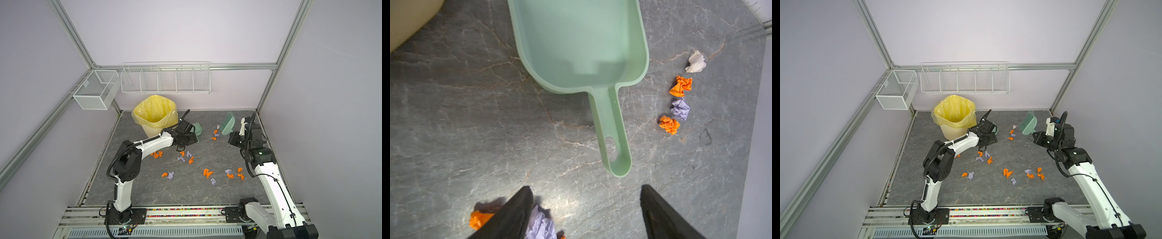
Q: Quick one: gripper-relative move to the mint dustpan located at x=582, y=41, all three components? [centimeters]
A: 0.1 cm right / 9.2 cm up / 11.1 cm forward
